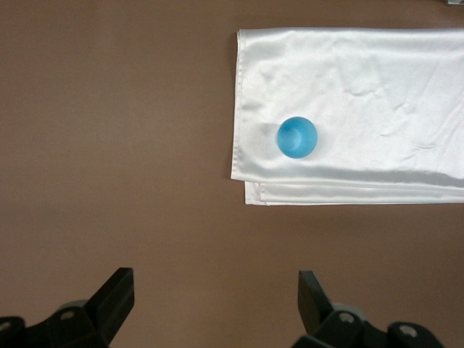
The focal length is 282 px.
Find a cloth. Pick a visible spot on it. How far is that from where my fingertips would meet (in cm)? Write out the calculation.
Where the fingertips would meet: pixel (216, 283), depth ≈ 16.4 cm
Cloth: pixel (362, 109), depth ≈ 58.4 cm
Ahead = object depth - fingertip depth = 58.4 - 16.4 = 42.0 cm
Right of the fingertips ≈ 27.9 cm
Down from the fingertips ≈ -20.3 cm
Straight-line distance = sqrt(ahead^2 + right^2 + down^2) = sqrt(42.0^2 + 27.9^2 + (-20.3)^2) = 54.4 cm
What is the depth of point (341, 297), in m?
0.626
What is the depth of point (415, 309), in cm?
62.7
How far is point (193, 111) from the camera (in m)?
0.589
